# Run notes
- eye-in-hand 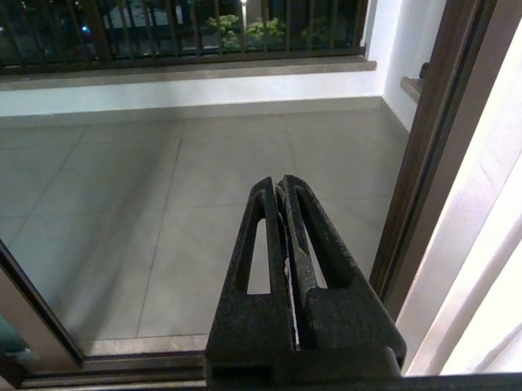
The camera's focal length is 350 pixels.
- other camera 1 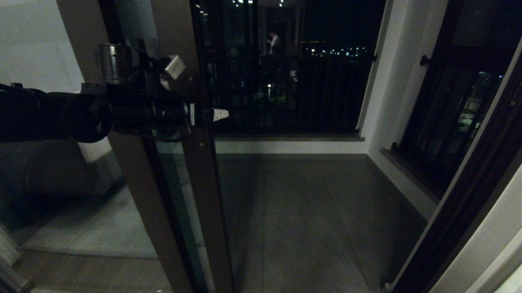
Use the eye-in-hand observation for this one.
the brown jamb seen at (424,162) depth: 18.2 inches
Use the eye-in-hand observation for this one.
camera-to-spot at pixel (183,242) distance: 52.6 inches
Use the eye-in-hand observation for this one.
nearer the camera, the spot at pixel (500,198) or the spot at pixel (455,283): The spot at pixel (500,198)
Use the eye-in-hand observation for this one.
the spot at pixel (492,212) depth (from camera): 14.6 inches
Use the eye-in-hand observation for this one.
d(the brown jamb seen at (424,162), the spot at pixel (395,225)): 5.2 inches
